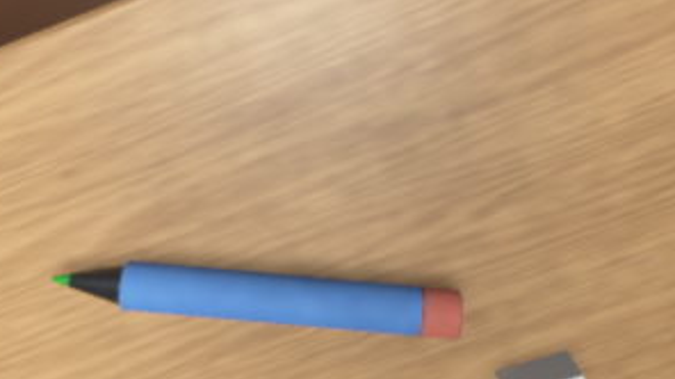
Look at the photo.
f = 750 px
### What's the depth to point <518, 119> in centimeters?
24.7

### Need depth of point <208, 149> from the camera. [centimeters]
24.9

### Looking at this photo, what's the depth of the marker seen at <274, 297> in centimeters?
24.7

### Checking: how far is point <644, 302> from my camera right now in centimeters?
26.5

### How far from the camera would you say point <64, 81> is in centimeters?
24.2

